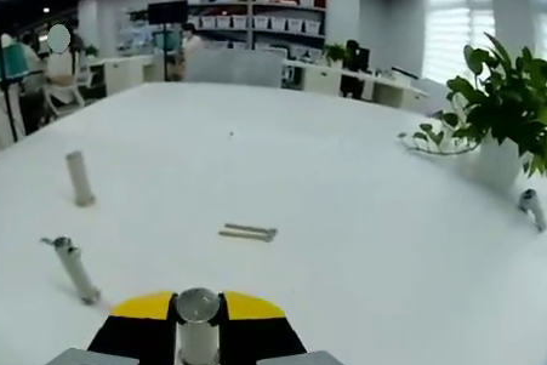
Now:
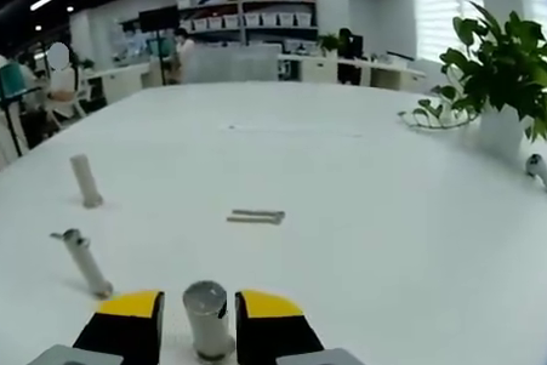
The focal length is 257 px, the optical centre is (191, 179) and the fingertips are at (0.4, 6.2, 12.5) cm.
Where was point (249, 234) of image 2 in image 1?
[240, 249]
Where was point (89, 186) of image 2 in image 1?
[82, 185]
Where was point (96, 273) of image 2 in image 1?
[85, 281]
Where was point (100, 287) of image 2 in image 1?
[87, 294]
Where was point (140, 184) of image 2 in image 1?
[134, 187]
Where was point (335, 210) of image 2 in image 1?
[327, 231]
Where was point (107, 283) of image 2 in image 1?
[94, 289]
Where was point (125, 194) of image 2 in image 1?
[118, 195]
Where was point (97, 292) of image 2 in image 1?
[84, 298]
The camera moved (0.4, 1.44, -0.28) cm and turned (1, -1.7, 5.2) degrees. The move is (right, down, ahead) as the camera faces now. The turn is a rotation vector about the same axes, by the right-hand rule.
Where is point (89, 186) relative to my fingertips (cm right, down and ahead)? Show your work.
In image 1: (82, 185)
Lens distortion: small
Corrected for the turn = (82, 185) rotated by (-1, 1.7, -5.2) degrees = (92, 199)
Disparity in y = 199 - 186 = 13 px
Pixels from centre = 199 - 179 = 20 px
Depth = (focal length * move down - pixels from centre * move ahead) / disparity = (257 * 1.44 - 20 * (-0.28)) / 13 = (370.08 - (-5.6)) / 13 = 375.68 / 13 = 28.9 cm
Right of the camera ~ -12.1 cm
Down from the camera ~ 0.8 cm
From the fingertips = (right, down, depth) - fingertips = (-12.1, 0.8, 28.9) - (0.4, 6.2, 12.5) = (-12.5, -5.4, 16.4) cm
Would the fingertips close on that exact spot? no
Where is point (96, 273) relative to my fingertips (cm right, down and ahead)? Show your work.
In image 1: (85, 281)
Lens distortion: too large to triangulate
Depth by eye ~ 16.9 cm
Right of the camera ~ -6.9 cm
Down from the camera ~ 6.8 cm
From the fingertips = (right, down, depth) - fingertips = (-6.9, 6.8, 16.9) - (0.4, 6.2, 12.5) = (-7.3, 0.6, 4.4) cm
Would the fingertips close on that exact spot? no
